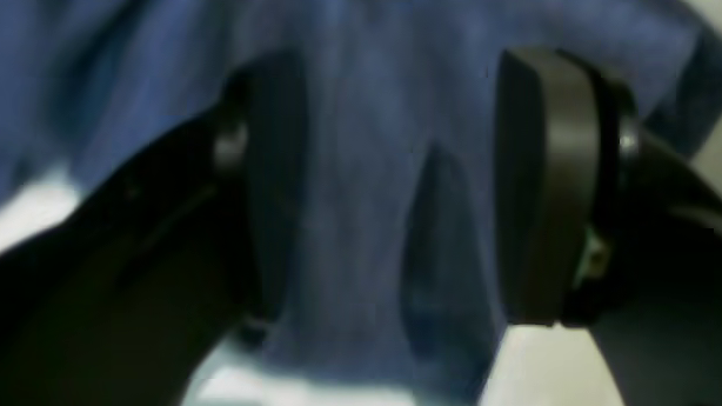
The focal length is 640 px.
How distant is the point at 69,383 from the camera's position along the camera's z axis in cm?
6.7

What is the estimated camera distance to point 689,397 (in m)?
0.072

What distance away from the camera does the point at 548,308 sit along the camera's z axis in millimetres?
92

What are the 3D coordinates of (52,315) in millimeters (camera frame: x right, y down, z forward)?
(-28, 10, 64)

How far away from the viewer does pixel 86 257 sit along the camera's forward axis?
69mm

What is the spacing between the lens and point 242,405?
15.0 centimetres

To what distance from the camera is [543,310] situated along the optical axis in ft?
0.301

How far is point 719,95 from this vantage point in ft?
0.509

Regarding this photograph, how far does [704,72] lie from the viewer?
6.06 inches

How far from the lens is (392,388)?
0.152 metres
